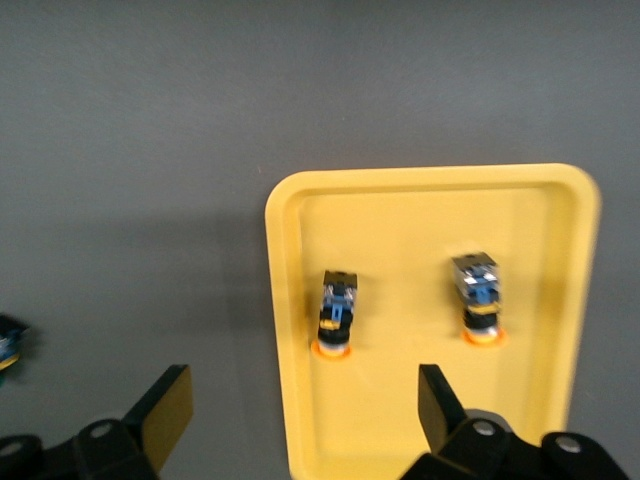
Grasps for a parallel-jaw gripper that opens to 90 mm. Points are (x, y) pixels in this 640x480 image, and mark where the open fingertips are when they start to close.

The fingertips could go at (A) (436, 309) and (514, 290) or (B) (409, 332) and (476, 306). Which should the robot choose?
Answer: A

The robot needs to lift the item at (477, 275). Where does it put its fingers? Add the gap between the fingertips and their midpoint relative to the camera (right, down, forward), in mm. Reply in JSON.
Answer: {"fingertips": [[446, 301], [503, 292]], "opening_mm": 51, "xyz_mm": [138, 50, 351]}

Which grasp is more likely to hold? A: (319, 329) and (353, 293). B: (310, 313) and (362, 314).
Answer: B

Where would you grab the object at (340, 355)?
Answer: [[309, 309], [362, 314]]

